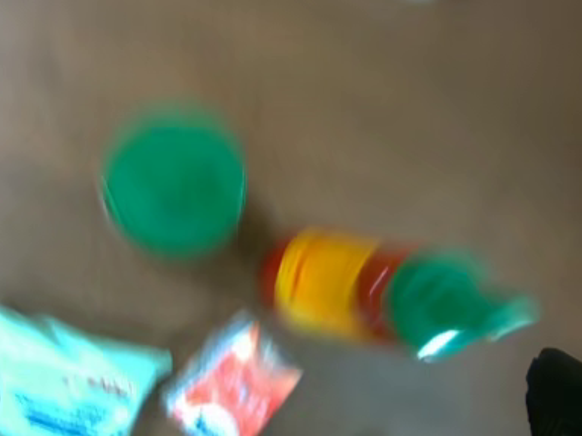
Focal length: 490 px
<question>Would you say the point at column 143, row 358 sits under 50 cm away from the camera?
[1] No
[2] Yes</question>
<answer>2</answer>
<question>Guess how far the point at column 29, row 68 is from the lens.
[1] 28.2 cm
[2] 39.8 cm</question>
<answer>1</answer>
<question>Is the point at column 547, row 112 or the point at column 122, row 8 the nearer one?
[1] the point at column 122, row 8
[2] the point at column 547, row 112</question>
<answer>1</answer>
<question>ok so the point at column 270, row 264 and the point at column 369, row 130, which one is further away from the camera in this shot
[1] the point at column 270, row 264
[2] the point at column 369, row 130</question>
<answer>2</answer>
<question>I'd like the distance from the camera to the point at column 109, row 34.
[1] 10.5 cm
[2] 30.0 cm
[3] 17.7 cm</question>
<answer>2</answer>
<question>How far does the point at column 143, row 358 sit from the point at column 270, row 264?
[1] 9.3 cm
[2] 4.8 cm</question>
<answer>1</answer>
